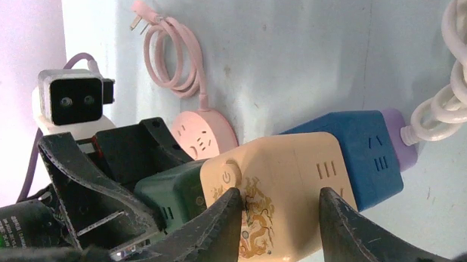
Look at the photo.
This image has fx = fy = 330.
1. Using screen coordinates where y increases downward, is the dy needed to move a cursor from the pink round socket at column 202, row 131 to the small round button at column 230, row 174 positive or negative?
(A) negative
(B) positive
B
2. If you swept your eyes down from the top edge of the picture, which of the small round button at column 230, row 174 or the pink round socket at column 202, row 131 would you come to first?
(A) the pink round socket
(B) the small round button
A
